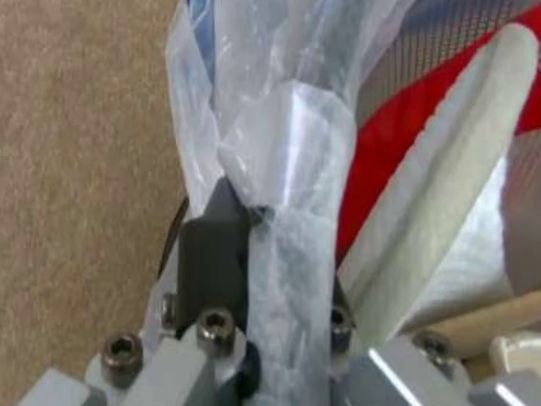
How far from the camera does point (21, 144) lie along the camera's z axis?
38.2 cm

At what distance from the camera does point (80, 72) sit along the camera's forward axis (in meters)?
0.416

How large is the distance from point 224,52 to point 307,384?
0.273ft

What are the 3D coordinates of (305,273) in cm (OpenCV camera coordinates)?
(0.7, 1.2, 10.9)

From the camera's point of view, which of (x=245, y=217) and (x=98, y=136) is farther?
(x=98, y=136)

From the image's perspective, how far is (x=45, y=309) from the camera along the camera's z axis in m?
0.358

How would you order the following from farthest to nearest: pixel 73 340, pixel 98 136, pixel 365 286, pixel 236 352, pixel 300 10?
1. pixel 98 136
2. pixel 73 340
3. pixel 365 286
4. pixel 300 10
5. pixel 236 352

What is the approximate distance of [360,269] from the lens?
5.96 inches

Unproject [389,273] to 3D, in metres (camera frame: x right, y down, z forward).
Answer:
(0.035, 0.016, 0.148)

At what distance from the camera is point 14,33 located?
40.2 cm

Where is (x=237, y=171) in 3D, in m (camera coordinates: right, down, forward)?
(-0.010, -0.007, 0.131)

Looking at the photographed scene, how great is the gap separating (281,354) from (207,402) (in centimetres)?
2.1

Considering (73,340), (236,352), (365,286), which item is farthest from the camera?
(73,340)

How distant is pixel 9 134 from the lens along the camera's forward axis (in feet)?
1.249

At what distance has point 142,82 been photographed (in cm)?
43.6

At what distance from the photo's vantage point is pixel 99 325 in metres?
0.371

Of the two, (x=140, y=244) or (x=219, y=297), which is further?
(x=140, y=244)

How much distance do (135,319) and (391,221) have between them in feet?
0.933

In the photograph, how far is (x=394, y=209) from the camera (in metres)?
0.152

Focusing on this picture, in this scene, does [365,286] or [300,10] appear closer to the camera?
[300,10]

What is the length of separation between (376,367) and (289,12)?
7.5cm

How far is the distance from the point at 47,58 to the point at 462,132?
38.1 centimetres

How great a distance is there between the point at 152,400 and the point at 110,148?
0.360 m
